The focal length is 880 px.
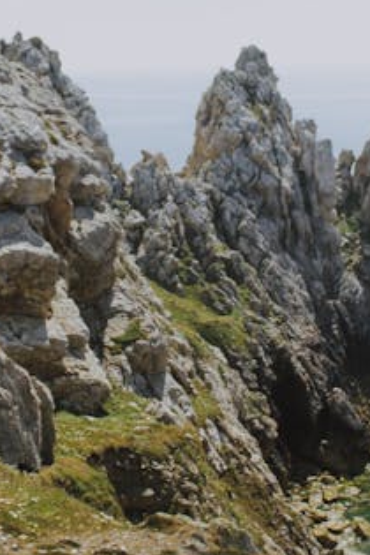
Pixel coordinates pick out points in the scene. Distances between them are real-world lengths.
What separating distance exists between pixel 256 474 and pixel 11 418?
34.1m

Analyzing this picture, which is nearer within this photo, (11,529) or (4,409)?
(11,529)

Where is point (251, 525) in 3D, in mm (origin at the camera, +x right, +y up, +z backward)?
(4225, -15798, -57351)

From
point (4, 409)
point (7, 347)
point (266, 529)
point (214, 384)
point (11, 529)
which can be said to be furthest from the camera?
point (214, 384)

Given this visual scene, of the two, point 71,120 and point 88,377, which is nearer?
point 88,377

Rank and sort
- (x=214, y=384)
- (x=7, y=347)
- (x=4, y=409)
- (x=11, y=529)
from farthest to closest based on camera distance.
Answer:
(x=214, y=384), (x=7, y=347), (x=4, y=409), (x=11, y=529)

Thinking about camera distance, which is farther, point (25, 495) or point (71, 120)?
point (71, 120)

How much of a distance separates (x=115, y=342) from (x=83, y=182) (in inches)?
462

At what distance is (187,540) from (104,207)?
35334 millimetres

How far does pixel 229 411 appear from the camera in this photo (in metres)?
78.7

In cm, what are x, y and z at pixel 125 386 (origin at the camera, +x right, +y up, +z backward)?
(-384, -704, -5778)

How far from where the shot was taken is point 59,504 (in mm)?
36480

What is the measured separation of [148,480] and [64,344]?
9.16 m

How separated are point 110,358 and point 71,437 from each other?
12993 mm

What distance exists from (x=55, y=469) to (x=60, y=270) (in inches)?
760

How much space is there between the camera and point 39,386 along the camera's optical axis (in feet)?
145

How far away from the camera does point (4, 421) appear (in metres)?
40.3

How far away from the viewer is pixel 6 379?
41185mm

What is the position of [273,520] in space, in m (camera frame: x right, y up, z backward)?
(6.51, -17.71, -65.63)

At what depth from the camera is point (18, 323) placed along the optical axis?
50008mm

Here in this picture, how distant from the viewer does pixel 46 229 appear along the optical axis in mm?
56876

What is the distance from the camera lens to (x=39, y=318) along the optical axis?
5108 cm

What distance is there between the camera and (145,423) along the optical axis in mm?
50984
